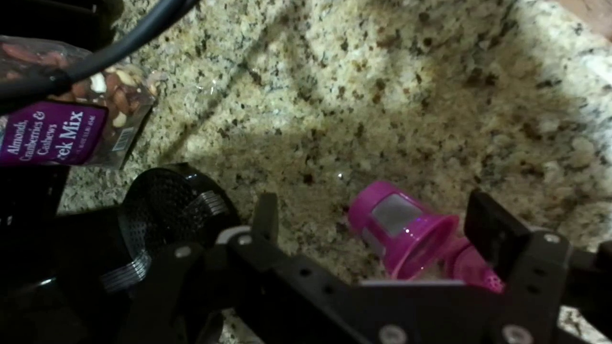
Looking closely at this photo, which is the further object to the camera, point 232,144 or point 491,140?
point 232,144

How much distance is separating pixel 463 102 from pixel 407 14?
60 mm

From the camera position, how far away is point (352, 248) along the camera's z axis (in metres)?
0.244

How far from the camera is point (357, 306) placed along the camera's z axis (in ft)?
0.253

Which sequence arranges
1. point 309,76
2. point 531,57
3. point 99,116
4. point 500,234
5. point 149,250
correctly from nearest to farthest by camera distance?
point 500,234 < point 531,57 < point 309,76 < point 99,116 < point 149,250

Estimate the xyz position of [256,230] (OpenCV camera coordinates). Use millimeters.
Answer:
(-18, 20, 124)

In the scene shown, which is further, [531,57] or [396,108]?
[396,108]

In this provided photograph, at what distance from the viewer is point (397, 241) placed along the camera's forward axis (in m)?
0.177

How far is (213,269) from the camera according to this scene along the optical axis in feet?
0.363

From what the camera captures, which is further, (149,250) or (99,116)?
(149,250)

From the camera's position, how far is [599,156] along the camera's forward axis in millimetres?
168

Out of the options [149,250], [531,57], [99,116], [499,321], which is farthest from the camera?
[149,250]

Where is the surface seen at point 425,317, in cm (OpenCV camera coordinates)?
(2.8, 3.5, 8.5)

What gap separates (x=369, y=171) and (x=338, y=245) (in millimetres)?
60

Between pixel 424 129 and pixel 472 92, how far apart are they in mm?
32

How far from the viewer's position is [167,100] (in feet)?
1.021

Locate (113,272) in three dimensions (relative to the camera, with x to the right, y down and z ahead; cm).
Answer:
(-17.0, 8.6, 30.5)

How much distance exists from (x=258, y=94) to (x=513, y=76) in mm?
164

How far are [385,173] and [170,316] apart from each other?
0.165 metres

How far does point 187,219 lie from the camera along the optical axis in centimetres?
27.5

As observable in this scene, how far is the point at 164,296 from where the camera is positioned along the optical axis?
0.293 ft

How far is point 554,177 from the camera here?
0.178 metres

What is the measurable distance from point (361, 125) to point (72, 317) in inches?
9.92
